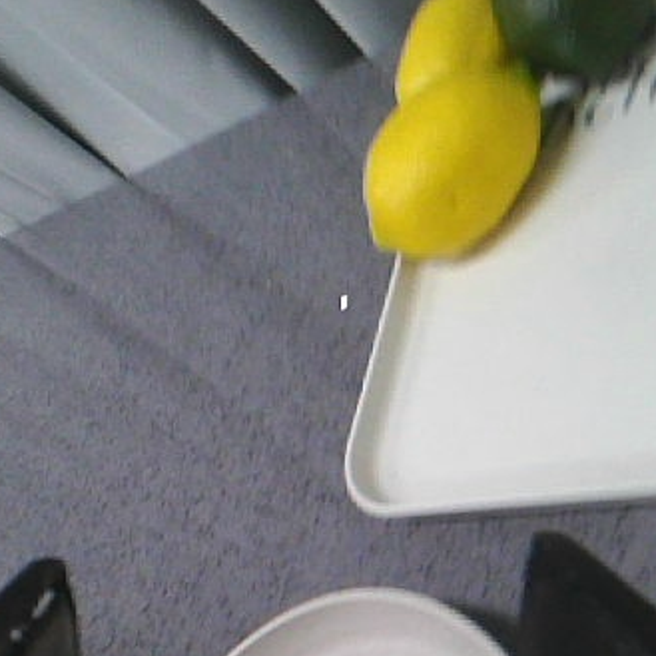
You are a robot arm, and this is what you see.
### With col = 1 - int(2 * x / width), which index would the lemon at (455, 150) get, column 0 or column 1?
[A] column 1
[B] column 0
B

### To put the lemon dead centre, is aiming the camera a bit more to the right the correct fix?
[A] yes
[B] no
A

